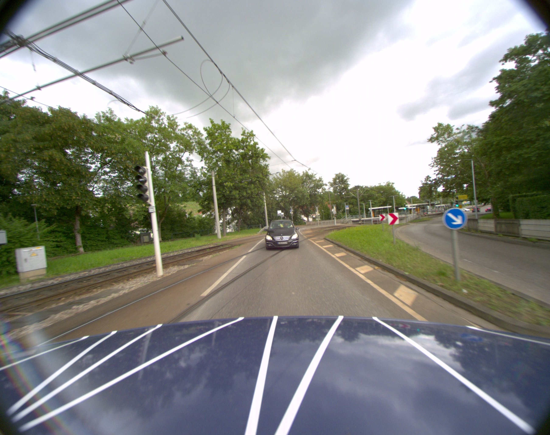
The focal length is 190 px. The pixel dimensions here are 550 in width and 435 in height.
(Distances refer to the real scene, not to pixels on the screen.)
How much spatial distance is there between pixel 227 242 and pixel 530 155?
1934cm

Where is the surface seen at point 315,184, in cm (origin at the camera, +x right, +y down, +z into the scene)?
(1002, -889, 4923)

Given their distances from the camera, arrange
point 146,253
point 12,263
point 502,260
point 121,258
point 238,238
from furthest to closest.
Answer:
point 238,238 → point 146,253 → point 121,258 → point 12,263 → point 502,260

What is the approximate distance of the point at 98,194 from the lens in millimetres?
14893

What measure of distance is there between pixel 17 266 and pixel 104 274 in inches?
96.9

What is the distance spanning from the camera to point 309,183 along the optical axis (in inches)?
2154

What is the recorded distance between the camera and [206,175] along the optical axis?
19947mm

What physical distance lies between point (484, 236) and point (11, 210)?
1284 inches

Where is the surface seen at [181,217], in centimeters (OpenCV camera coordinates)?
(-1392, -31, 2835)

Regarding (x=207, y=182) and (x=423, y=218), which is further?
(x=423, y=218)

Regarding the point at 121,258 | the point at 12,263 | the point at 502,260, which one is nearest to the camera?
the point at 502,260

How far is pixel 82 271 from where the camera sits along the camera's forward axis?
872cm

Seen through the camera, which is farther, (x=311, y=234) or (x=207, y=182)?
(x=311, y=234)

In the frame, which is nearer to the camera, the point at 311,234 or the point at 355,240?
the point at 355,240

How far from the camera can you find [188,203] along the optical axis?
19768 mm

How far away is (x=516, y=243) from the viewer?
9.51 metres

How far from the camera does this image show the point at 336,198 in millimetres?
62797

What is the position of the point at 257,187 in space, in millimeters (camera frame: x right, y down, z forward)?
(-2531, -4353, 25859)

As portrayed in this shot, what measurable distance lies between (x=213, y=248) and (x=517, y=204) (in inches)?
958

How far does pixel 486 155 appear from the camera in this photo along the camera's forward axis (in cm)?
1143

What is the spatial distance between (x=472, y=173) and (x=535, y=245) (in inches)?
1049

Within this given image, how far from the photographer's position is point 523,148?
368 inches

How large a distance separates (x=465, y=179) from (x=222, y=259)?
35.6 metres
